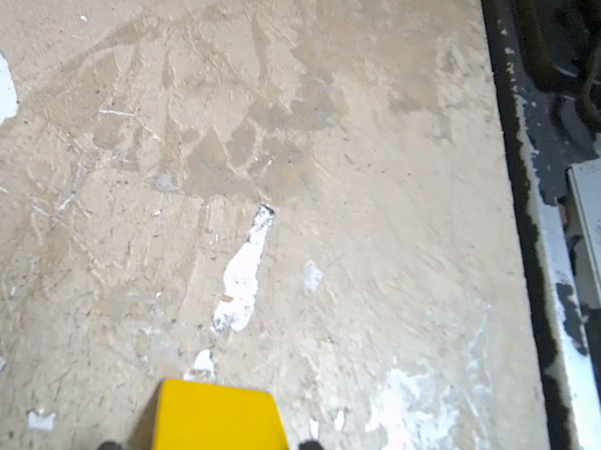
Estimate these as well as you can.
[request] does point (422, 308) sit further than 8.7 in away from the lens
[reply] no
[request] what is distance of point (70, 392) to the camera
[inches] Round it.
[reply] Estimated at 4 in.
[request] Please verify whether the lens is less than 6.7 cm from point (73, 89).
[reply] no
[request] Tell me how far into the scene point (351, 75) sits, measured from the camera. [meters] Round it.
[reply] I'd say 0.20 m.
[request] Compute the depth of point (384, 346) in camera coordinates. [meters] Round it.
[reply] I'd say 0.14 m.
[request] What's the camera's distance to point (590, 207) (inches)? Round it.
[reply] Point (590, 207) sits about 8 in away.
